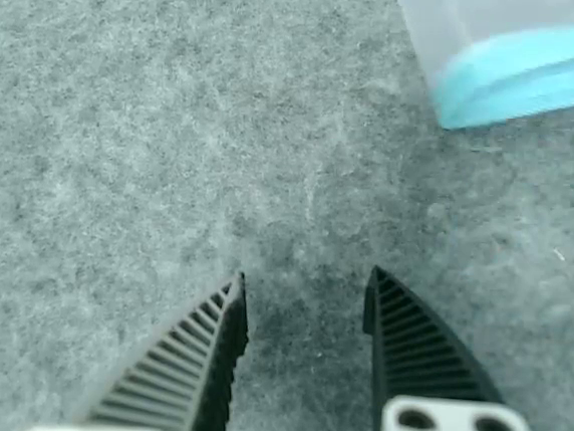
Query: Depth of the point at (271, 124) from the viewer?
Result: 17 centimeters
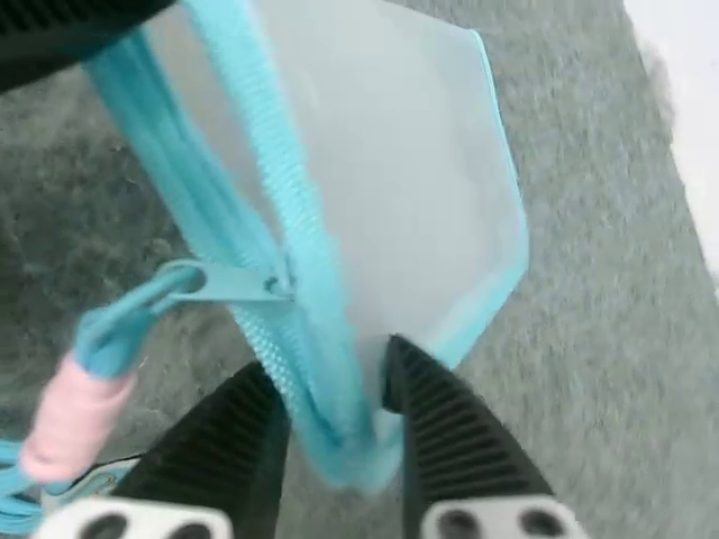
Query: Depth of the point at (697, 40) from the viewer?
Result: 36 centimeters
